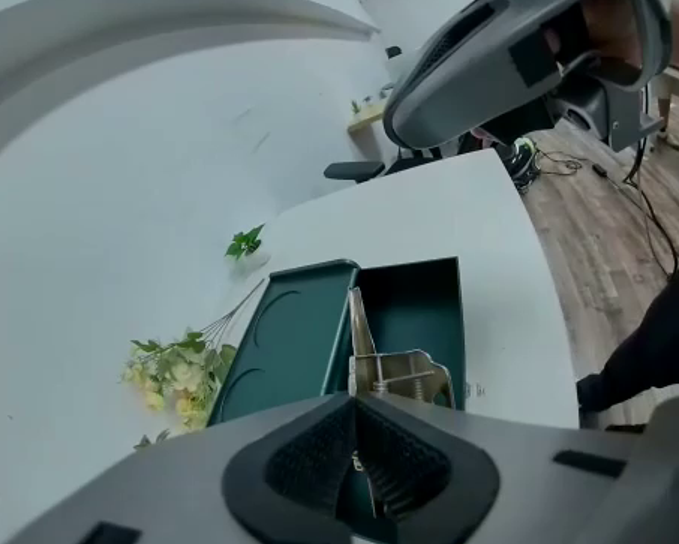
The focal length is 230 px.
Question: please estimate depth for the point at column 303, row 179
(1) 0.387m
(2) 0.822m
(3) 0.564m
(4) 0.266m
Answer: (2) 0.822m

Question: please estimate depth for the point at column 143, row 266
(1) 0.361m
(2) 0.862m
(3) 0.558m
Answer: (1) 0.361m

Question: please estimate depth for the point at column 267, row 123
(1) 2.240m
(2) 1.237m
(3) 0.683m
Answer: (3) 0.683m

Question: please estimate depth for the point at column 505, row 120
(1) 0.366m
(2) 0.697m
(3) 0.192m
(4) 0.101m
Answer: (4) 0.101m

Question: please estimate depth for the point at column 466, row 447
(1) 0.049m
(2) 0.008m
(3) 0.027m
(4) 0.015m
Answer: (1) 0.049m

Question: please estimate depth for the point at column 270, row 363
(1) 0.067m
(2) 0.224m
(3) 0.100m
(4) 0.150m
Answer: (2) 0.224m

